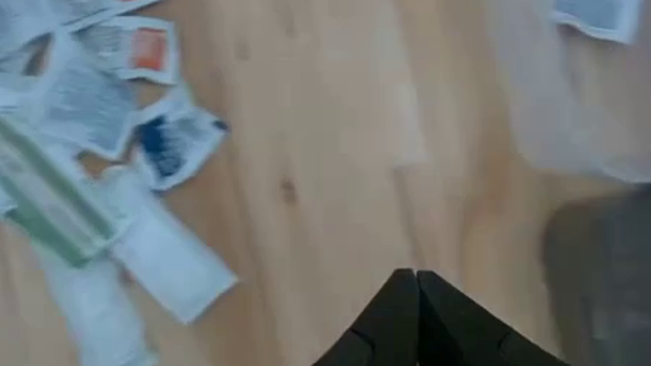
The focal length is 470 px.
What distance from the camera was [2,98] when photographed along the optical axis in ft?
0.80

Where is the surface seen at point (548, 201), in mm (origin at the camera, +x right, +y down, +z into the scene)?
(114, 10, 232)

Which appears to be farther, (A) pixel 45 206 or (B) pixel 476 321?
(A) pixel 45 206

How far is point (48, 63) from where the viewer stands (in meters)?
0.25

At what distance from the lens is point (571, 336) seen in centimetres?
22.6

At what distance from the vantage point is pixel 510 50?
238mm

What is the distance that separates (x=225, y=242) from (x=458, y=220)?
0.12 metres

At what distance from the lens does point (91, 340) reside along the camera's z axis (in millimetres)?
241

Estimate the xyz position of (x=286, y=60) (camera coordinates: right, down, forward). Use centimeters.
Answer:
(-1.9, -6.2, 24.6)

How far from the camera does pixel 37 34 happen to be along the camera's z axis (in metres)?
0.25

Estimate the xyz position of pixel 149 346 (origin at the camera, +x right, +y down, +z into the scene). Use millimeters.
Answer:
(-87, 82, 240)

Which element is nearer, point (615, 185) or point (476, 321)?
point (476, 321)

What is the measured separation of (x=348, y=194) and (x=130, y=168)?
0.11 meters

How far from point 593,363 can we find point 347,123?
0.578 ft

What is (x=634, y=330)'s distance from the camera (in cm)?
22.4

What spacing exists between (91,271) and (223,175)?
0.08 m

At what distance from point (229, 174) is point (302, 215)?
0.04 meters

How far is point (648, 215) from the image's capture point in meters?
0.23

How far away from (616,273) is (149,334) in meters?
0.24

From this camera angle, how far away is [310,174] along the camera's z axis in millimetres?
241
